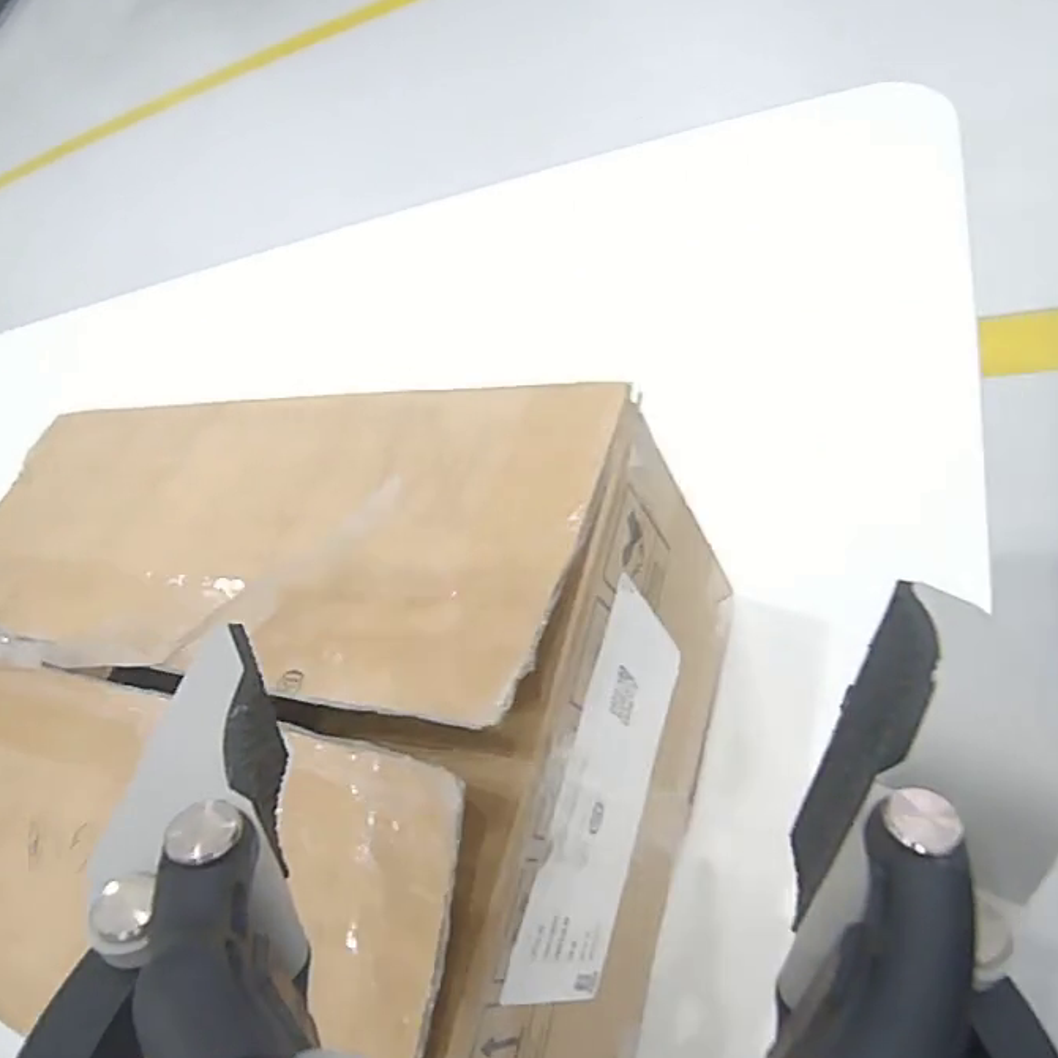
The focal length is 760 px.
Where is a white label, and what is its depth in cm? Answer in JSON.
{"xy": [602, 791], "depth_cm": 23.9}
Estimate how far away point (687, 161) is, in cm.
48.9
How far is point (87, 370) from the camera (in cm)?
71.9
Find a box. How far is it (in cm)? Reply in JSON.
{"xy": [476, 589], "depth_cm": 21.4}
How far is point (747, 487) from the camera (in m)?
0.391
